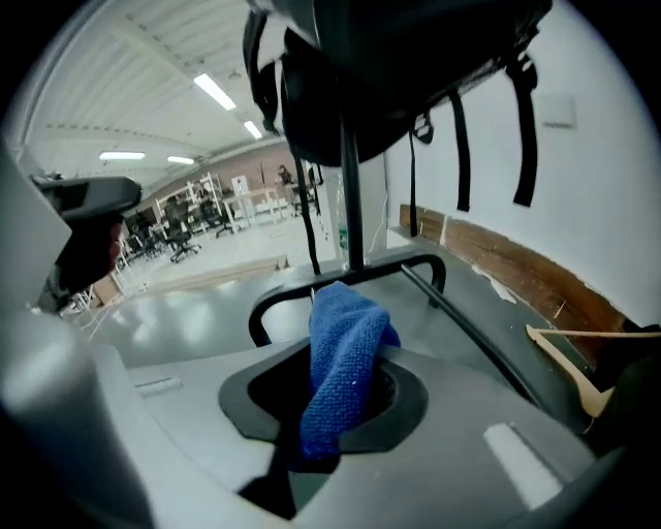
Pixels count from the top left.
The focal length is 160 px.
does the spot at pixel (372, 360) exceed 10 centimeters in distance from the camera -> No
How far does the curved base tube at (382, 269) sit from the spot at pixel (403, 220)? A rough figure will do. Answer in a sentence. -> The actual distance between the spot at pixel (403, 220) and the curved base tube at (382, 269) is close to 79 centimeters.
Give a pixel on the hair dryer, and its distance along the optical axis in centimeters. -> I'd need a view that shows the hair dryer, and this one doesn't.
How far apart are the spot at pixel (425, 176) and the spot at pixel (425, 238) in real space, point to point? A rough figure will do. Answer in a sentence. -> Measured in 3D, the distance from the spot at pixel (425, 176) to the spot at pixel (425, 238) is 31 centimeters.
